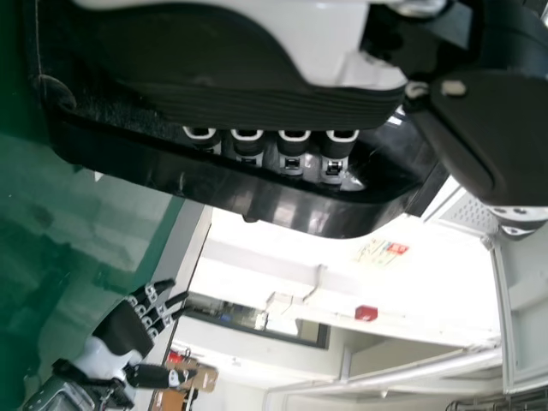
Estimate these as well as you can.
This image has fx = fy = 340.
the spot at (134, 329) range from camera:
31 cm
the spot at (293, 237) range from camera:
107 cm
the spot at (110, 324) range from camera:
29 cm
